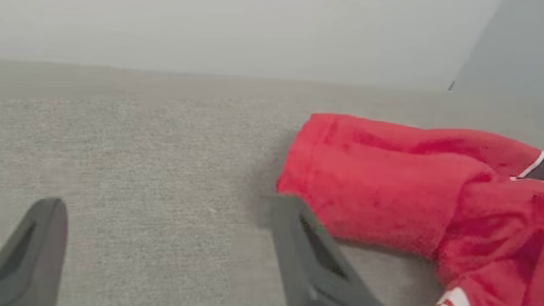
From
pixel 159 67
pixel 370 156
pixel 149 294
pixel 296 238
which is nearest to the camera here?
pixel 296 238

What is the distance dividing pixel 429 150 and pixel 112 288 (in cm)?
18.5

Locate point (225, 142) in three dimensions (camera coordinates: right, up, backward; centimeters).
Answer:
(-3.1, 0.7, -33.8)

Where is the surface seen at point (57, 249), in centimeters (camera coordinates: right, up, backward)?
(-3.8, -1.7, -8.7)

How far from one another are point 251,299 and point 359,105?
210mm

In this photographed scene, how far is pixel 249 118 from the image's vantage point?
1.208ft

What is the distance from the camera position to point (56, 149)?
0.29m

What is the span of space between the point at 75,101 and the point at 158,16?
10.40 inches

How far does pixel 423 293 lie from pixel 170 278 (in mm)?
132

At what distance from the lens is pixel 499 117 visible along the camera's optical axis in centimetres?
46.6

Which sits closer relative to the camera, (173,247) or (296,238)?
(296,238)

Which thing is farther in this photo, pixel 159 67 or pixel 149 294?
pixel 159 67

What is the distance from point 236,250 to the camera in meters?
0.27

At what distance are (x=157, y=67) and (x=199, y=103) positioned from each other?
10.54 inches

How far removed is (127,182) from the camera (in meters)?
0.29

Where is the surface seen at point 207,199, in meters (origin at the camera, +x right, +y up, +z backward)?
(-0.037, -0.026, -0.293)

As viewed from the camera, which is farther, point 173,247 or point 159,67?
point 159,67

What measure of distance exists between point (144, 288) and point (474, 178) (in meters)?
0.17

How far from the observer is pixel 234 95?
387 mm

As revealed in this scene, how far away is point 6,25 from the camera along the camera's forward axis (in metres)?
0.50

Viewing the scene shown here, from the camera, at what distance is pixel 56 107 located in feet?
1.05

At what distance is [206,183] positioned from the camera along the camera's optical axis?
0.992 feet

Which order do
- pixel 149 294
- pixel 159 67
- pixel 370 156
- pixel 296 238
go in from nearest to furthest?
pixel 296 238 → pixel 149 294 → pixel 370 156 → pixel 159 67
